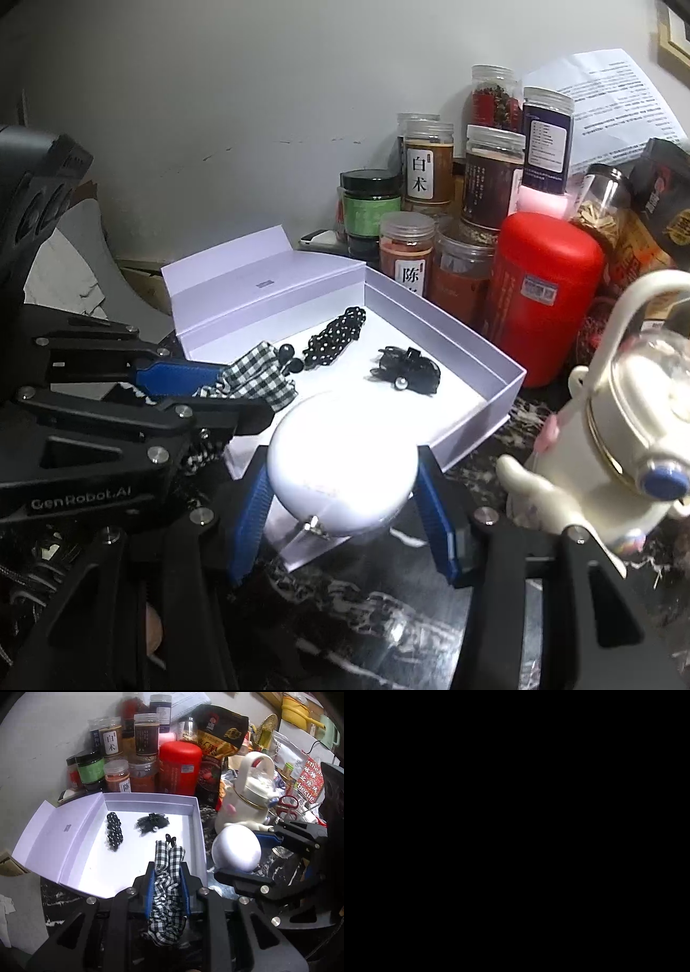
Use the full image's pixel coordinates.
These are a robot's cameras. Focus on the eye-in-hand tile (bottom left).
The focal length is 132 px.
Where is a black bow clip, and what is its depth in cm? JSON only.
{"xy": [151, 823], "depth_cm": 27.3}
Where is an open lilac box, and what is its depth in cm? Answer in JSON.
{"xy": [150, 801], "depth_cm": 29.7}
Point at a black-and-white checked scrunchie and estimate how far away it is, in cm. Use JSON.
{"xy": [167, 886], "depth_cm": 10.1}
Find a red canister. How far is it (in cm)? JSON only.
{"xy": [179, 767], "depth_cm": 25.8}
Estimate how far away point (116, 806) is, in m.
0.31
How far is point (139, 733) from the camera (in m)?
0.23
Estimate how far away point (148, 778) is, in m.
0.30
